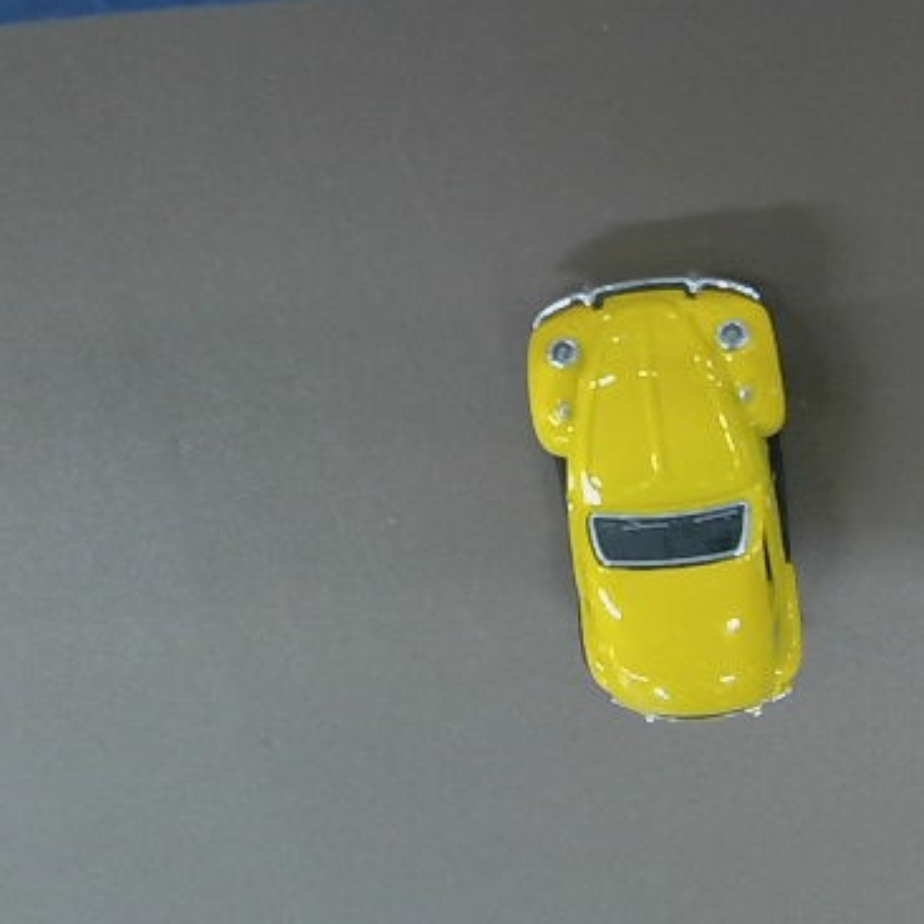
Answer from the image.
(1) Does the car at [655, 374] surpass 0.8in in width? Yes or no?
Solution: Yes.
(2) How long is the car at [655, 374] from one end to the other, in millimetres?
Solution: 88mm.
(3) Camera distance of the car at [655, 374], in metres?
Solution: 0.216m.
